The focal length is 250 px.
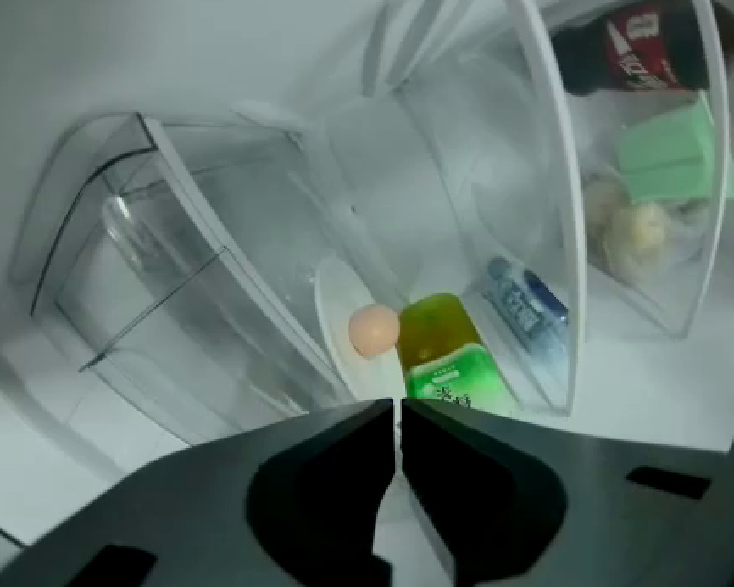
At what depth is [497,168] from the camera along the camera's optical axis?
1.128 ft

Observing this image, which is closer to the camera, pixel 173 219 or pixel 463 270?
pixel 173 219

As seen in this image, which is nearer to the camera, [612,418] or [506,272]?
[612,418]

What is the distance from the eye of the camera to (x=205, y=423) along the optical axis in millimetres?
145

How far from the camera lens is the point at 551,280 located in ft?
1.271

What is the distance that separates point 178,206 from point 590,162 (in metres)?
0.519

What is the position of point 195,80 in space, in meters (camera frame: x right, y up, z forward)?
(-0.077, 0.088, 0.079)

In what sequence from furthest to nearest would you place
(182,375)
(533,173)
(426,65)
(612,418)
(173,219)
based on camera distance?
(533,173) → (426,65) → (612,418) → (182,375) → (173,219)

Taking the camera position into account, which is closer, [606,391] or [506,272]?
[606,391]

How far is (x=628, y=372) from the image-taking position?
22.0 cm

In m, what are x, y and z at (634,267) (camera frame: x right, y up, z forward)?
(0.399, 0.033, 0.262)

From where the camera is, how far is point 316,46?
0.106m

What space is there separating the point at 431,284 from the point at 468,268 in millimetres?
75

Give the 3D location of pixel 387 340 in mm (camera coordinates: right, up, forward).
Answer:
(16, -39, 210)

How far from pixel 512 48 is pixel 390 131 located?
0.743 ft

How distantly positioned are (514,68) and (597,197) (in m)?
0.240

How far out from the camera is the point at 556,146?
9.4 centimetres

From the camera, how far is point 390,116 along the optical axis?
309 millimetres

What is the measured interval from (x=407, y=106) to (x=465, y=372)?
355 millimetres

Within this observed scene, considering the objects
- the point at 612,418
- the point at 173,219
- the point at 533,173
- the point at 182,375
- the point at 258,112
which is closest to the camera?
the point at 173,219

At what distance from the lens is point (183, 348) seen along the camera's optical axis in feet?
0.368

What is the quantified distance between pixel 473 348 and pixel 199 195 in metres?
0.294

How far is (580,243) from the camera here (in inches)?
4.68
